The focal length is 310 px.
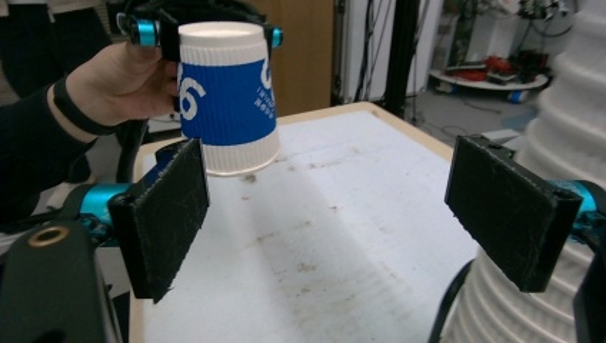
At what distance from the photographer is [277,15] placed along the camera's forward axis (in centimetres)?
181.8

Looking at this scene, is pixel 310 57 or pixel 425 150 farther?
pixel 310 57

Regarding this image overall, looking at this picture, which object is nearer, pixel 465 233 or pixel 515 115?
pixel 465 233

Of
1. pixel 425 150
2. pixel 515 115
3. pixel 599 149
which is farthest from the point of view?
pixel 515 115

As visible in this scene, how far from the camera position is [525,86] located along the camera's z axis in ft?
8.748

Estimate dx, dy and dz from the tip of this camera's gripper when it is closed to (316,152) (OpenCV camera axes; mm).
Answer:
(18, -43, 488)

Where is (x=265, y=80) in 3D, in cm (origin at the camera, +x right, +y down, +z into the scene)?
(-2.6, -6.2, 21.2)

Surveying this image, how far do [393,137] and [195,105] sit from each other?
51.7 cm

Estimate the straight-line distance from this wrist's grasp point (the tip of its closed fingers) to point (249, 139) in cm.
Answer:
11.4

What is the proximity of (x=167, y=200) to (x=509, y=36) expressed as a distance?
368.1 centimetres

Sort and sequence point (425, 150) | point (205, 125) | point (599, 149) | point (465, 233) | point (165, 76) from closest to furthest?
point (599, 149)
point (205, 125)
point (165, 76)
point (465, 233)
point (425, 150)

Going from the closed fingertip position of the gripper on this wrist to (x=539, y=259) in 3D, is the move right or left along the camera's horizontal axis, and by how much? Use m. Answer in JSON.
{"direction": "right", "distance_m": 0.046}

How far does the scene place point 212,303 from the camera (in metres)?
0.326

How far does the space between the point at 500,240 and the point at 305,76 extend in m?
2.123

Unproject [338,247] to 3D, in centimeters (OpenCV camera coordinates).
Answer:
(4.4, 9.6, 38.9)

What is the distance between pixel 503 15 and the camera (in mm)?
2771

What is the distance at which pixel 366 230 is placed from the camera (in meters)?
0.412

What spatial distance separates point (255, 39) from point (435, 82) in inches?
127.39

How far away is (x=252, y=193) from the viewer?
490 millimetres

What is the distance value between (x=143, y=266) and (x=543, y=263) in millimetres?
92

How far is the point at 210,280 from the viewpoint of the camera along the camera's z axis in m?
0.351

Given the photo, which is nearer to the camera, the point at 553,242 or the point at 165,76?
the point at 553,242

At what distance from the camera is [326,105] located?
2.296m

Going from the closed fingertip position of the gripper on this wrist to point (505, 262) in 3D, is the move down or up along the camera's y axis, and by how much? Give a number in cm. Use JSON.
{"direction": "down", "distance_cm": 1.8}

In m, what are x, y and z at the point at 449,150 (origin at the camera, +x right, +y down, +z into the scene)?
(0.282, -0.039, 0.596)

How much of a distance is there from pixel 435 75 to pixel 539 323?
3213mm

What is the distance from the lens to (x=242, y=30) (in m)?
0.200
